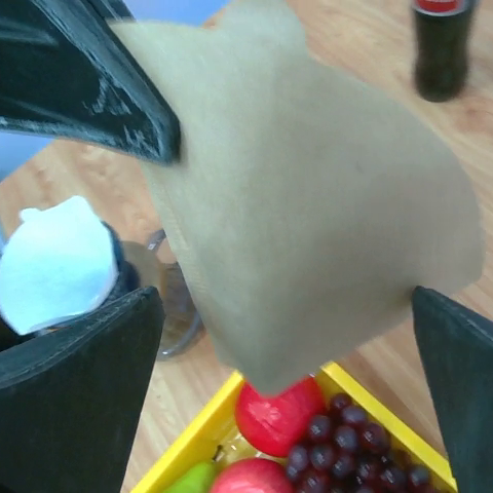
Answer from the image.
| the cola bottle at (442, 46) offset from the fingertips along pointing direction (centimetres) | 35.7 |
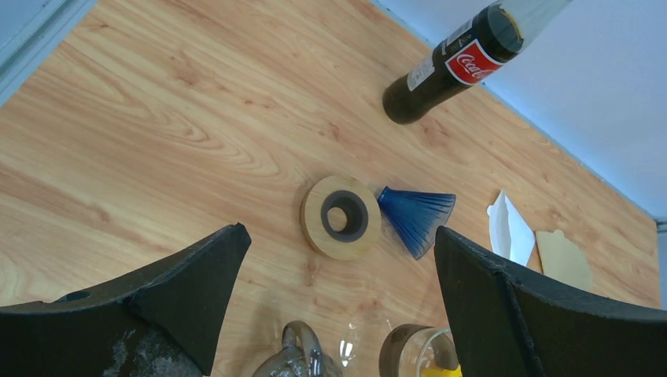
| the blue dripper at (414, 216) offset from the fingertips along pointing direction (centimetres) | 16.4 |
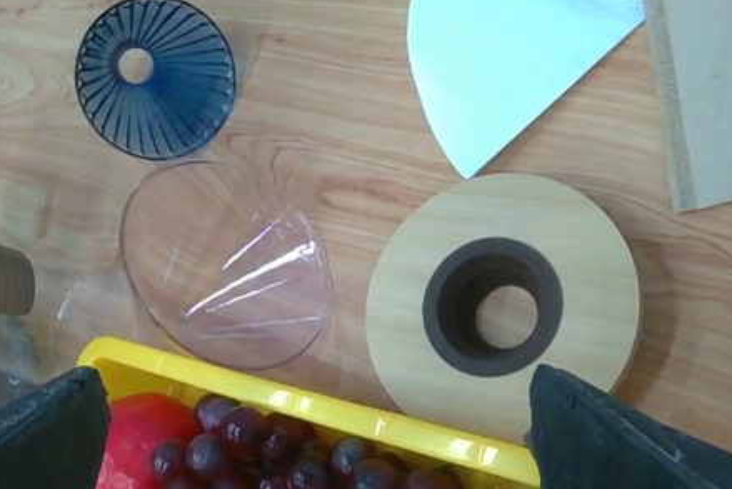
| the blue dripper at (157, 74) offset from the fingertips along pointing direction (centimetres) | 33.0 |
